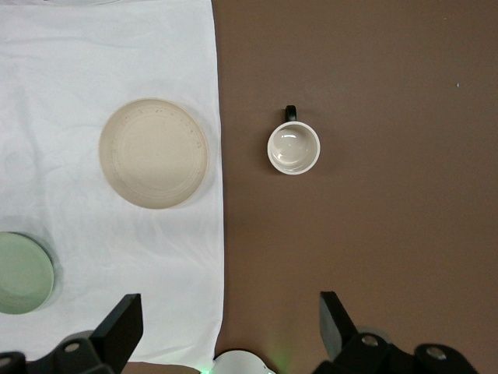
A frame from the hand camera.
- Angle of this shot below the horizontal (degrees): 79 degrees
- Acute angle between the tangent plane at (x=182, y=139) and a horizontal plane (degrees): 1 degree
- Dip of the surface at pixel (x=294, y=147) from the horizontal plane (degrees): 9 degrees
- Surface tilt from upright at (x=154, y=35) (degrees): 90 degrees
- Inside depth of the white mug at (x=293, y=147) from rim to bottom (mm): 52 mm
